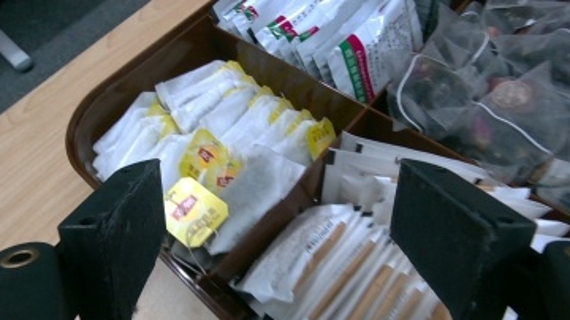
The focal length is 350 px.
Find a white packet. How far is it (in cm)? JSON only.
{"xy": [266, 179], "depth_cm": 16.5}
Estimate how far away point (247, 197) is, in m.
0.166
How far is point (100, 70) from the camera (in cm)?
30.2
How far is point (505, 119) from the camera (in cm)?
15.4
